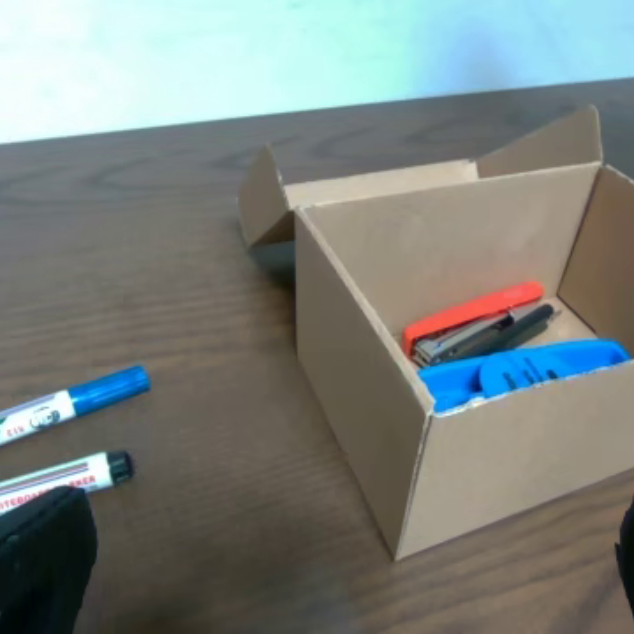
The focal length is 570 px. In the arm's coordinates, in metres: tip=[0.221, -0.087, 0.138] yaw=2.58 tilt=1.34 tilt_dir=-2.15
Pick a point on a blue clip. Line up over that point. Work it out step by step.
Blue clip: at (492, 375)
Where the gripper would land: below the image
Gap right in the image: about 0.078 m
Gap up in the image: about 0.154 m
Image right, in the arm's axes = (cos(yaw), sin(yaw)) = (cos(2.58), sin(2.58)) = (-0.846, 0.533)
Image up, in the arm's axes = (-sin(yaw), cos(yaw)) = (-0.533, -0.846)
Move = gap right * image right + gap up * image up = 0.078 * (-0.846, 0.533) + 0.154 * (-0.533, -0.846) = (-0.148, -0.089) m
New position = tip + move = (0.221, -0.087) + (-0.148, -0.089) = (0.073, -0.176) m
Distance to move = sqrt((-0.148)^2 + (-0.089)^2) = 0.173 m
Already lined up (within 0.02 m)? 0.173 >= 0.02, so no
